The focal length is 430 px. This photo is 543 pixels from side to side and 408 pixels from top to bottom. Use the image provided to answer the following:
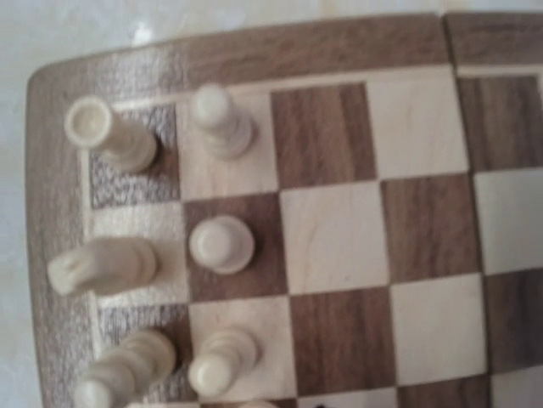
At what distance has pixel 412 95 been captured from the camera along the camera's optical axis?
12.8 centimetres

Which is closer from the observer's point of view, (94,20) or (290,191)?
(290,191)

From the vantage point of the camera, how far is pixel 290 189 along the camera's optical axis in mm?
128

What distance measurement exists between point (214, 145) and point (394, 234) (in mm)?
58

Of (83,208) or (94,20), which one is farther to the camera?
(94,20)

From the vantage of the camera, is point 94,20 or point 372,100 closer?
point 372,100

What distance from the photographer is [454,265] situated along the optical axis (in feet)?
0.402

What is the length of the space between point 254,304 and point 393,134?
6.6 centimetres

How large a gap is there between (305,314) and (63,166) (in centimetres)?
9.1

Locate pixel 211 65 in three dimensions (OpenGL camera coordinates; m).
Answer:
(-0.018, 0.044, -0.133)

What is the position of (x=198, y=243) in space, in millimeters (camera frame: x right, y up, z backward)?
(-16, -9, -101)

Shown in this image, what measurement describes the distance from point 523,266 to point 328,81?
83mm

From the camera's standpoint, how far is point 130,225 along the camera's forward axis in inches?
5.14

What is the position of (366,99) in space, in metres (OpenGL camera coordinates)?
(0.030, 0.032, -0.129)

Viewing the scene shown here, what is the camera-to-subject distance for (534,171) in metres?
0.124

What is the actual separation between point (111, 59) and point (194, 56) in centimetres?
2.9

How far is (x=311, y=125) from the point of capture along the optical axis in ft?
0.424

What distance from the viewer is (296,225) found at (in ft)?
0.416

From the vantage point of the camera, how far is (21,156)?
6.36 inches

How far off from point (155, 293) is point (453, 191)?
0.313ft

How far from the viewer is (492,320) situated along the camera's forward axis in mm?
120
